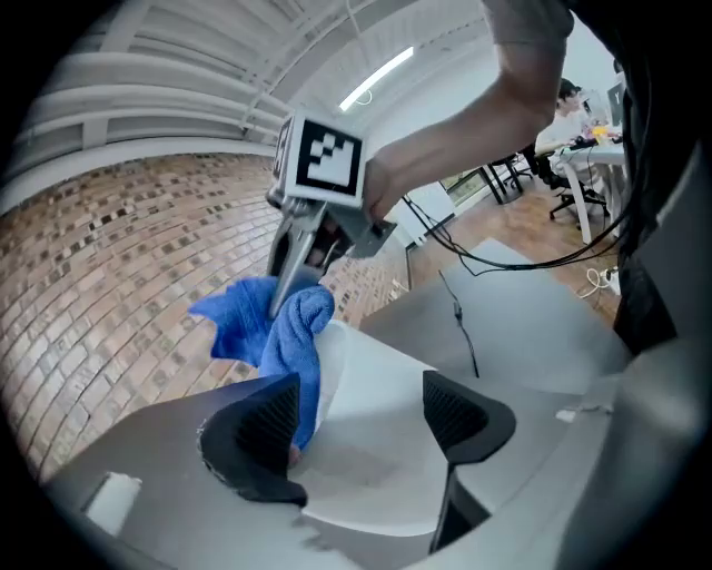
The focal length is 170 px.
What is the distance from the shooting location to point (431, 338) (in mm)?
515

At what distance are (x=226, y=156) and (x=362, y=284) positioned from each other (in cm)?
154.5

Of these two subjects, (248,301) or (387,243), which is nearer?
(248,301)

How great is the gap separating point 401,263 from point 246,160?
7.639ft

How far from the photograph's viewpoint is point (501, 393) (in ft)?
0.819

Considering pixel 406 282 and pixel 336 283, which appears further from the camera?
pixel 406 282

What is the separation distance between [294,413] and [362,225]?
0.493 feet

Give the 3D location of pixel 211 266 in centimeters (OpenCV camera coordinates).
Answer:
(-62.2, -8.4, 57.0)

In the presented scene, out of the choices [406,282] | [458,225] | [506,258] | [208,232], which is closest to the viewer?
[506,258]

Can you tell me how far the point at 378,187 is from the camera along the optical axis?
167 mm

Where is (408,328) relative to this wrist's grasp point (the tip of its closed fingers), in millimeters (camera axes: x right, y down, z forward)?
(182, 112, 524)

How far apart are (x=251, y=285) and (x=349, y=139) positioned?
0.546 ft

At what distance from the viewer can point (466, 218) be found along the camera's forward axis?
255.2 centimetres

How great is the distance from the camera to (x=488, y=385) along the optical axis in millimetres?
282

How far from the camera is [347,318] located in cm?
104.7

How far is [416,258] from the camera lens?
290.8cm

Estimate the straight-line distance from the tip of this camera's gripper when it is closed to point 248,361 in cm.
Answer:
14.1

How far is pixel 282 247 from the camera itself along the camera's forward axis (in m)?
0.191

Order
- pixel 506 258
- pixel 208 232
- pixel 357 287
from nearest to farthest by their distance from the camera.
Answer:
pixel 506 258, pixel 208 232, pixel 357 287

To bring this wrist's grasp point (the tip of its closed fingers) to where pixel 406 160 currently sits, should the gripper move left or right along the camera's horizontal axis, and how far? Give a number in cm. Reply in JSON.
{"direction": "right", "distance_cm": 4.3}

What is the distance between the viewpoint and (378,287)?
5.218 ft

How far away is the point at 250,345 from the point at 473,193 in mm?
3933

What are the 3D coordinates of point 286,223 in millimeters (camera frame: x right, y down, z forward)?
(-84, -73, 177)

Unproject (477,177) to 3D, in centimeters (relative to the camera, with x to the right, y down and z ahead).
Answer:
(230.8, -214.7, 256.1)

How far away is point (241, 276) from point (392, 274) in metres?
1.663

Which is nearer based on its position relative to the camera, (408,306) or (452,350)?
(452,350)

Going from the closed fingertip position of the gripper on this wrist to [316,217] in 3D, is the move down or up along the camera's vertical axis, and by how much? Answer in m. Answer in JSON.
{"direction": "up", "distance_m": 0.111}
